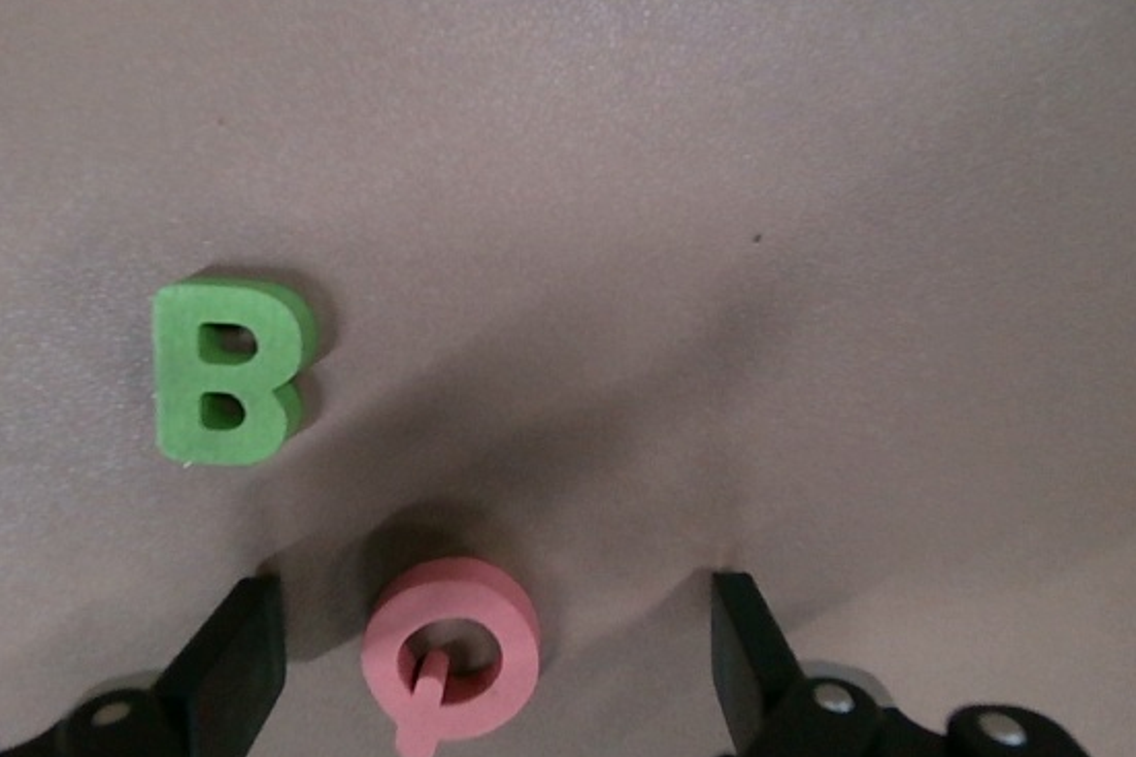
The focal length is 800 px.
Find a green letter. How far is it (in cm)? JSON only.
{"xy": [225, 403], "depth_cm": 14.0}
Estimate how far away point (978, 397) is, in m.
0.145
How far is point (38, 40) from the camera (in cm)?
13.0
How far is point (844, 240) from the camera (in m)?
0.139
